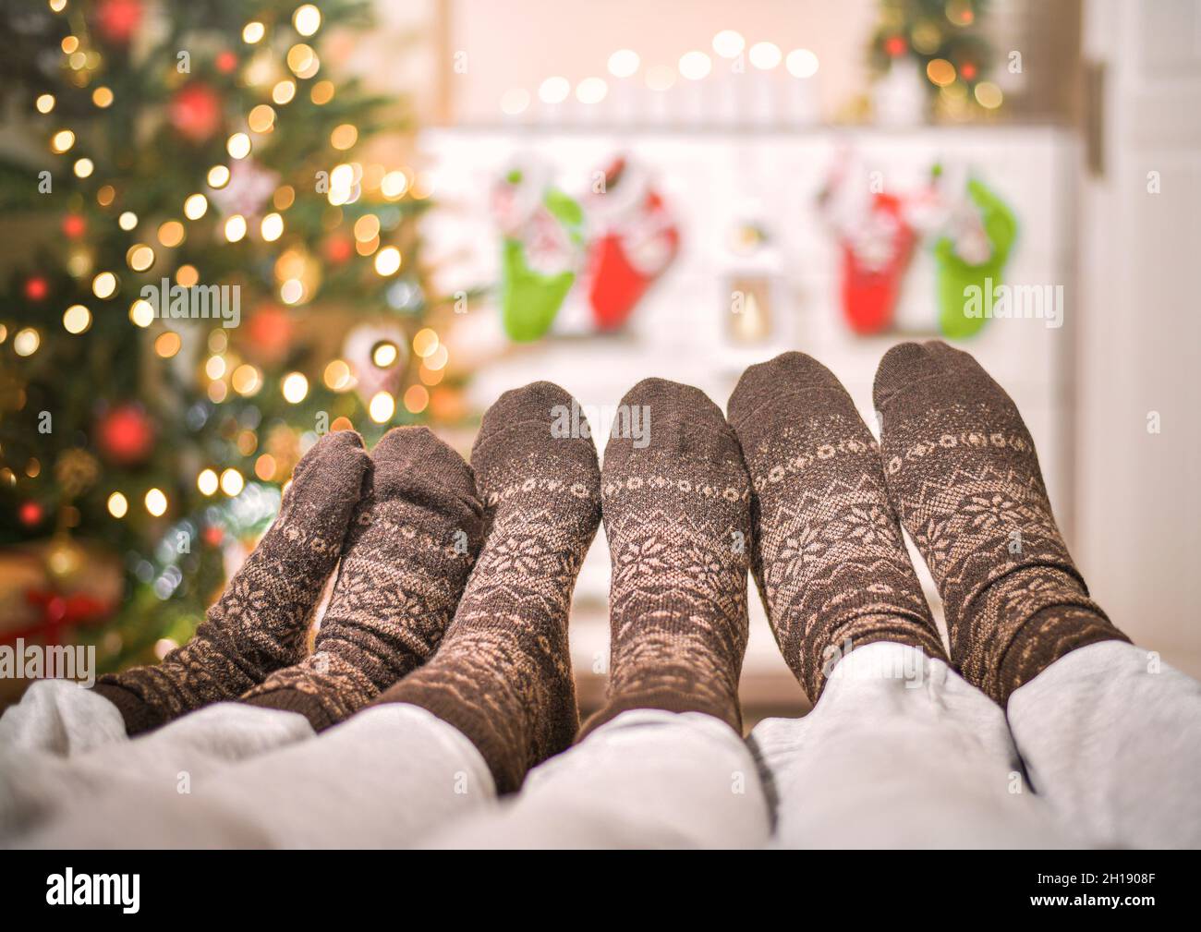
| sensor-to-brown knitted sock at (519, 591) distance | 0.74 m |
